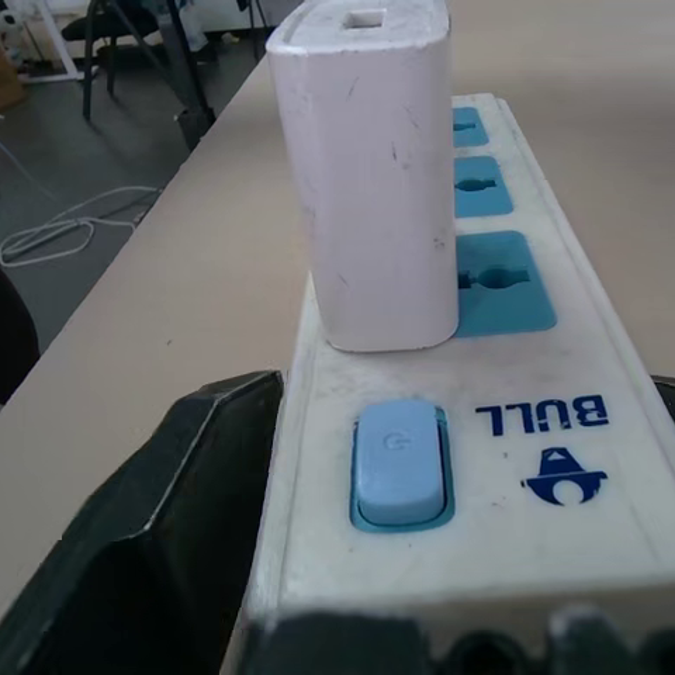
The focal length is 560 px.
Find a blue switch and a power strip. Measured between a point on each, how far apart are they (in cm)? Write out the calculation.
Blue switch: pixel (398, 464), depth ≈ 6.8 cm
Power strip: pixel (582, 505), depth ≈ 6.5 cm
Difference in the image plane ≈ 2.2 cm
Depth difference = 6.8 - 6.5 = 0.3 cm
Total distance = √(difference in the image plane² + depth difference²) = √(2.2² + 0.3²) = 2.2 cm
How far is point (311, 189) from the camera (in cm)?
7.1
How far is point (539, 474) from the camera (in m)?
0.068
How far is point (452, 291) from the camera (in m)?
0.082
